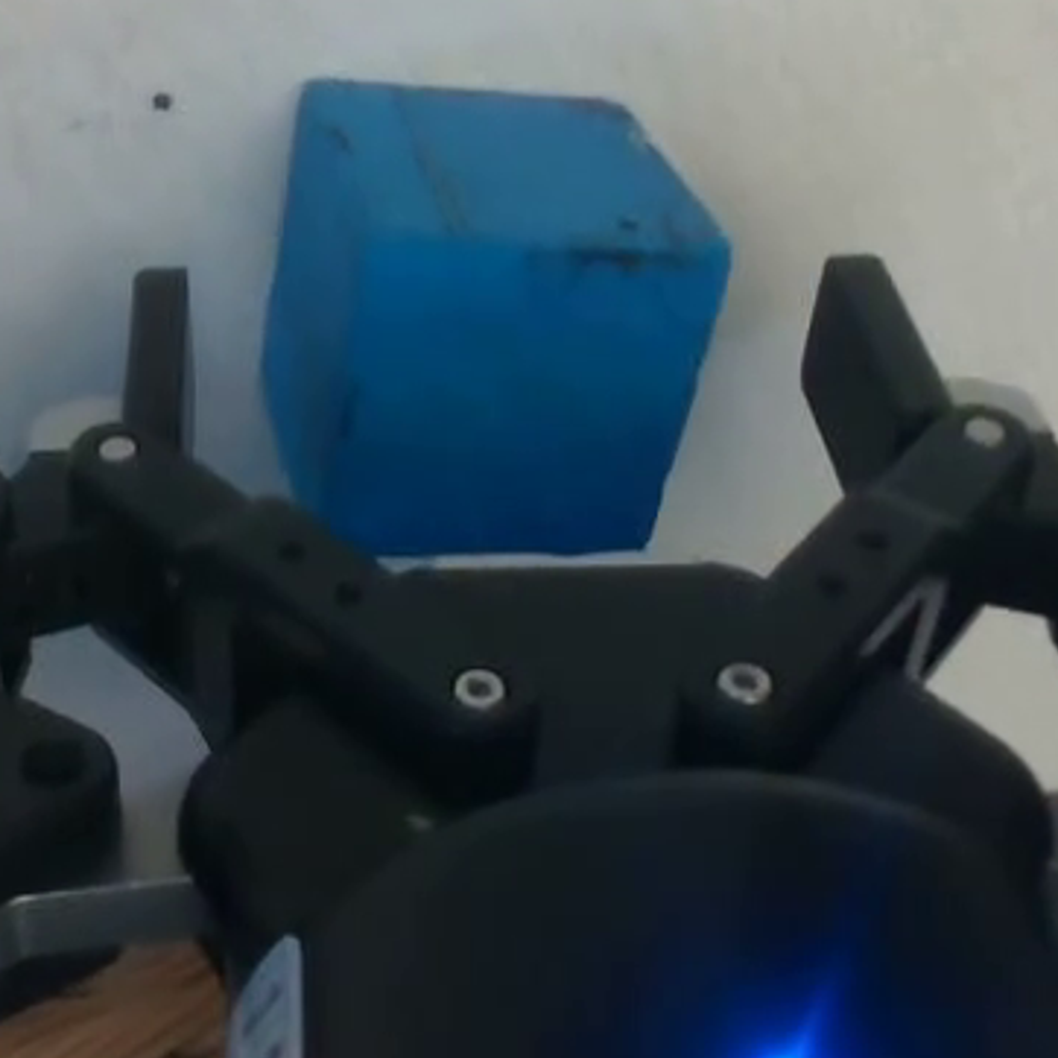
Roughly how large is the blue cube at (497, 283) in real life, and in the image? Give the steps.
Physical size ≈ 6.7 cm
Opposite edges: (478, 549), (512, 94)
Apparent size = √((512 - 478)² + (549 - 94)²) = 456 px
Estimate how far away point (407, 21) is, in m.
0.25
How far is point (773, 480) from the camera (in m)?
0.31
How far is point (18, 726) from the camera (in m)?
0.15
